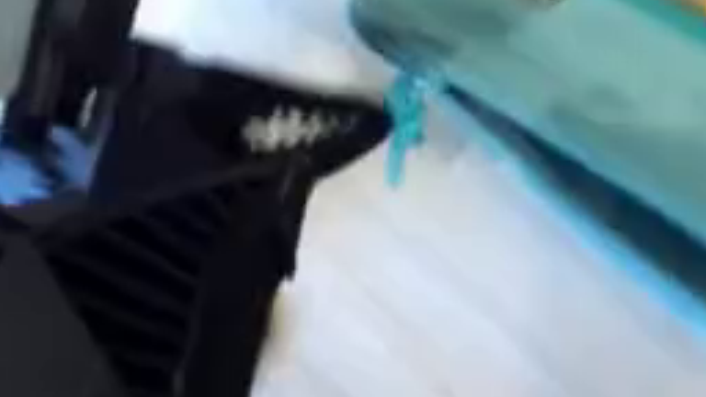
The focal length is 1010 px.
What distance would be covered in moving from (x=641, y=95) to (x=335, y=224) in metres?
0.21

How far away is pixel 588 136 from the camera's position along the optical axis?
0.29 meters

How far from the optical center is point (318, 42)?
0.47 metres

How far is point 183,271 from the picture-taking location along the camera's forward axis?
164 mm

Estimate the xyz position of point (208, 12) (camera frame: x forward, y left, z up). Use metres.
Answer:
(0.509, 0.070, 0.092)

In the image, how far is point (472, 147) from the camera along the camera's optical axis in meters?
0.43

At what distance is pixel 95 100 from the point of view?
0.29 metres

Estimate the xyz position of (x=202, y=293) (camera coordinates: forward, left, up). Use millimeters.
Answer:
(157, 21, -14)

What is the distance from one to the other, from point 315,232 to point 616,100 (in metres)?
0.22

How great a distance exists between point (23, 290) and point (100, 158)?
5.80 inches

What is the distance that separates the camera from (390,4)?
33.7 cm

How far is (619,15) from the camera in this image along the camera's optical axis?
0.34m

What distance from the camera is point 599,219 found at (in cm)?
29.7

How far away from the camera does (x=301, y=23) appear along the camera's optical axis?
1.559 ft

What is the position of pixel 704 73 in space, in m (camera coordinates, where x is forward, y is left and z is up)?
(0.317, -0.115, 0.041)

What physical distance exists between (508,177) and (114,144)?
0.19 m

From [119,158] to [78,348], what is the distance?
0.16m
